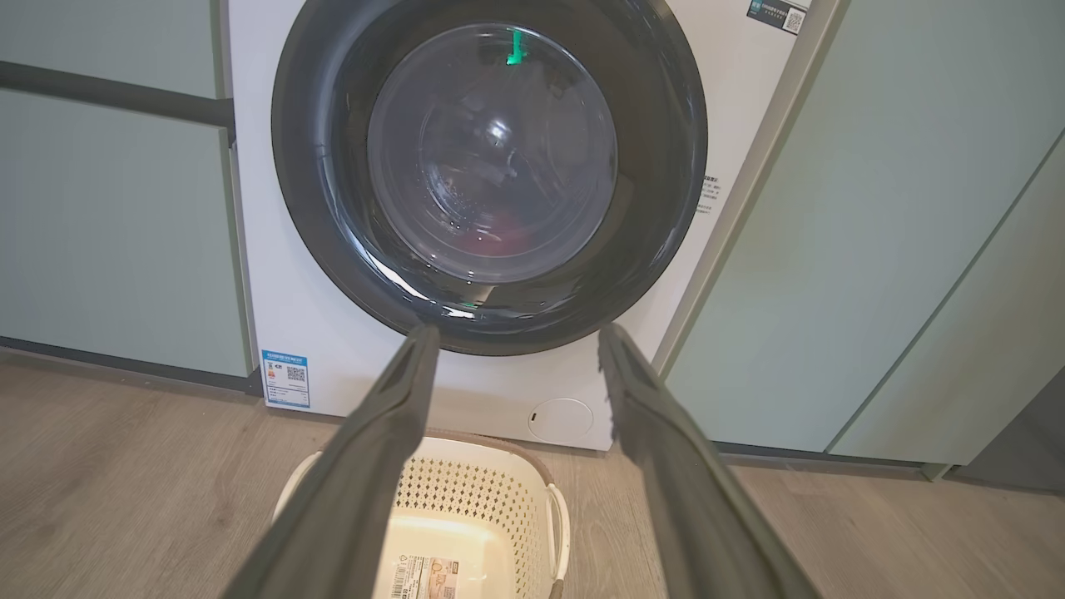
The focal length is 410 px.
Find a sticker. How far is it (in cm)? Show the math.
Location: (283, 367)
Edges: (264, 378), (307, 378)
Size in the image = 307 − 264 = 43 px
Physical size ≈ 7.1 cm
Depth = focal length × physical size / size in the image = 410 × 7.1 / 43 = 67.7 cm
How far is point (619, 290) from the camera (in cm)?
52.9
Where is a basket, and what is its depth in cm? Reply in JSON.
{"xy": [475, 546], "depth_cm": 56.7}
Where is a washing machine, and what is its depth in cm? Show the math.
Location: (493, 144)
Edges: (242, 225), (713, 225)
Size in the image = 713 − 242 = 471 px
Physical size ≈ 61.4 cm
Depth = focal length × physical size / size in the image = 410 × 61.4 / 471 = 53.4 cm
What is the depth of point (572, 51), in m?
0.436
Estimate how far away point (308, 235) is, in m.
0.501
